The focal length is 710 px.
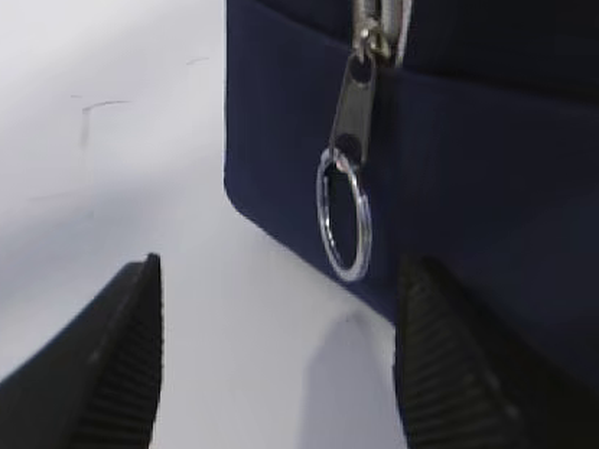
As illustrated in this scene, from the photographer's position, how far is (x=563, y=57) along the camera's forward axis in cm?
12.2

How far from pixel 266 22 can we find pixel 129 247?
12.2 centimetres

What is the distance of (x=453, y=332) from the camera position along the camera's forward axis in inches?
3.69

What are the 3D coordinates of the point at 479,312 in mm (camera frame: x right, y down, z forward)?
(25, 12, 99)

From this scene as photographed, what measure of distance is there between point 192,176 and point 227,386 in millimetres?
99

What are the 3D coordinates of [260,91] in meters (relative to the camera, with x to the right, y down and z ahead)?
(-0.010, -0.034, 0.180)

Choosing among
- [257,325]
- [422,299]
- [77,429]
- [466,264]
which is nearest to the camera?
[77,429]

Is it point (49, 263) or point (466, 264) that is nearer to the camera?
point (466, 264)

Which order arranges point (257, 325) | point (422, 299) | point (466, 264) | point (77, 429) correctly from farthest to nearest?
point (257, 325), point (466, 264), point (422, 299), point (77, 429)

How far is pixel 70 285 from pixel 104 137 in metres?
0.085

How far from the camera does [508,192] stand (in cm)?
14.0

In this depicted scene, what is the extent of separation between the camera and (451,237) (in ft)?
0.501

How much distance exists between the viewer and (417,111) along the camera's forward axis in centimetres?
14.0

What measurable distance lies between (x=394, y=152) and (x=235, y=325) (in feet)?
0.329

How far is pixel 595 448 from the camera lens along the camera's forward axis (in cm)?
7.1

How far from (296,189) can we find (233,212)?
0.082 m

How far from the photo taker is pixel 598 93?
0.125 metres

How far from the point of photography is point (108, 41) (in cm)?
37.7

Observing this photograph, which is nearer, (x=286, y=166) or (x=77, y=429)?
(x=77, y=429)

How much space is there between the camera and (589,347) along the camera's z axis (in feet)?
0.499

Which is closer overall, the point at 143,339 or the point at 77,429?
the point at 77,429

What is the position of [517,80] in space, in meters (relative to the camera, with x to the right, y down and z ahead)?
(0.040, -0.026, 0.128)

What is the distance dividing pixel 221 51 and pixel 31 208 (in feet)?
0.425
